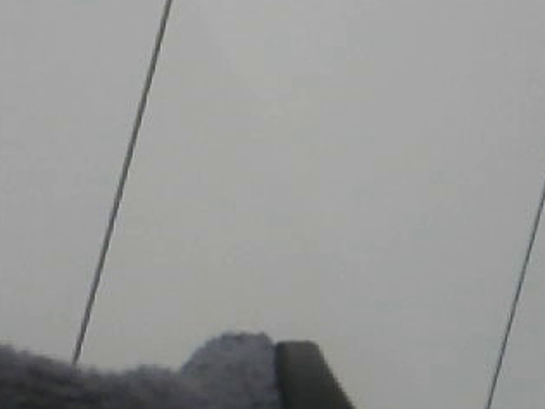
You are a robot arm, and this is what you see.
(1) how far is it pixel (21, 176) to pixel (268, 207)
Give it in inches. Digits only.
Solution: 7.4
(2) Say whether pixel (266, 163) is located less than 60 inches from the camera that shot this. True or false?
Solution: True
(3) How far into the scene is pixel (64, 94), counting from the camera in inches? Digits only.
Solution: 25.4
(4) Distance between pixel (514, 311) and pixel (266, 163) please
Give it in inches. Digits only.
Solution: 8.5
(5) Range to pixel (514, 311) in inches? Digits only.
Solution: 25.7
(6) Roughly how far is pixel (114, 95) from pixel (206, 56) in the actual scene in inches? Digits only.
Solution: 2.9
